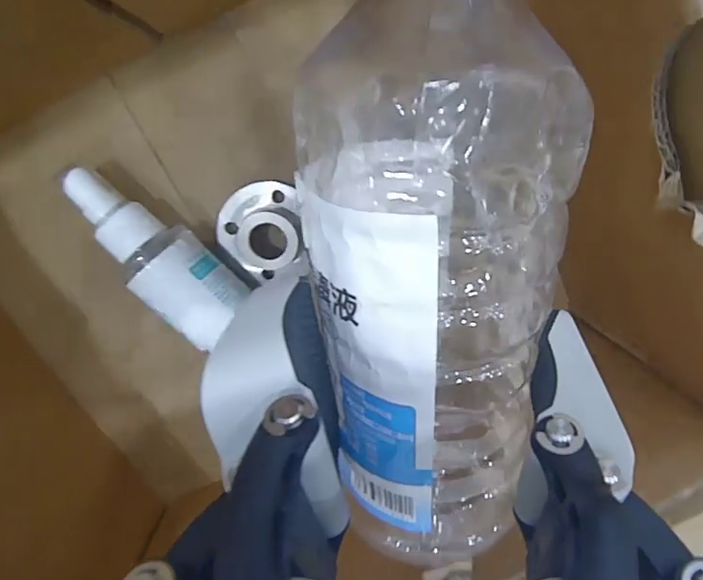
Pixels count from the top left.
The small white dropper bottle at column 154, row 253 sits 25.6 centimeters from the camera.
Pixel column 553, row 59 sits 8.1 centimeters from the camera.
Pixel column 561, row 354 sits 10.4 centimeters from the camera.
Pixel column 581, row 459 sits 7.9 centimeters from the camera.
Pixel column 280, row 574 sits 6.9 centimeters from the camera.
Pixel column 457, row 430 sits 10.4 centimeters from the camera.
